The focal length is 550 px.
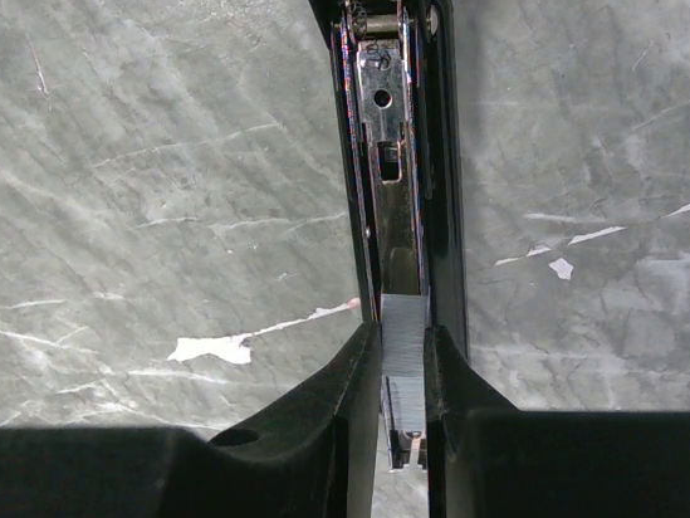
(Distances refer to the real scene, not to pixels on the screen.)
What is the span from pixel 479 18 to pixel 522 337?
106mm

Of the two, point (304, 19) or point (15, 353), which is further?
point (15, 353)

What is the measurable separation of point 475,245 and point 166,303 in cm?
11.5

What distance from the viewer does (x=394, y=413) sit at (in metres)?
0.168

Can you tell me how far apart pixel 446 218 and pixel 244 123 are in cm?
6.7

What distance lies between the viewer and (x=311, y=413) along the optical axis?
0.283 feet

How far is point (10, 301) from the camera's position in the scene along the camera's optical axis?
0.737 feet

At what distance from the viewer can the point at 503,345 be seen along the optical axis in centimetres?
19.0

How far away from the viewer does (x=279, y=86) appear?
0.161 m

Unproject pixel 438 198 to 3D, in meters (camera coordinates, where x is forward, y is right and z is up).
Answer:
(0.148, 0.026, 0.017)

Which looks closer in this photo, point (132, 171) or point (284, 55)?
point (284, 55)

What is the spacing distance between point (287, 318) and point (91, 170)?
0.261ft

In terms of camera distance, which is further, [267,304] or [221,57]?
[267,304]

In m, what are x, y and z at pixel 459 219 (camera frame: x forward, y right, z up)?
(0.163, 0.035, 0.012)

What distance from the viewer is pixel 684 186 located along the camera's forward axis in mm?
148

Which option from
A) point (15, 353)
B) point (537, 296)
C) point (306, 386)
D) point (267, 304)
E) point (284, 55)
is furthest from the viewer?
point (15, 353)

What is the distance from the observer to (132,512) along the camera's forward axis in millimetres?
33

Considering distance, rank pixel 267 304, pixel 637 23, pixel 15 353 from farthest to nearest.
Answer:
pixel 15 353 > pixel 267 304 > pixel 637 23

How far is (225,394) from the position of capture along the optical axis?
22.9 centimetres

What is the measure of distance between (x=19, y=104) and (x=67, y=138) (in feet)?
0.051

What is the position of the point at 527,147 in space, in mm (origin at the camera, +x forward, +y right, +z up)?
(153, 53, 32)

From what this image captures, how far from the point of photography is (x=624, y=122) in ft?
0.472

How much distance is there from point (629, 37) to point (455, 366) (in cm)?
9.9
